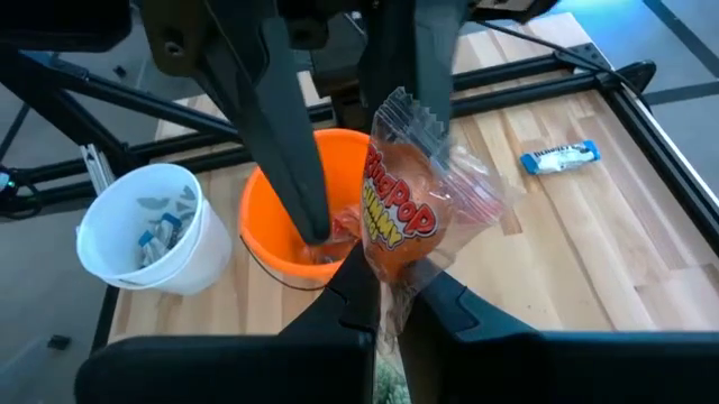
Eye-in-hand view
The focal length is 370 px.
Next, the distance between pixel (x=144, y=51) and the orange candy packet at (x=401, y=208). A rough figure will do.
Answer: 275 cm
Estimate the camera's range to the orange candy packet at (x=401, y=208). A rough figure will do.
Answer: 8 cm
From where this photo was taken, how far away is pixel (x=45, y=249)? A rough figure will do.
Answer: 164 cm
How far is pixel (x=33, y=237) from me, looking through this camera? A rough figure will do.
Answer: 169 cm
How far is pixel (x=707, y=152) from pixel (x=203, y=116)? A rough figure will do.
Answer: 175 cm
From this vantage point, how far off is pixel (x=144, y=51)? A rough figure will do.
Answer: 228 cm
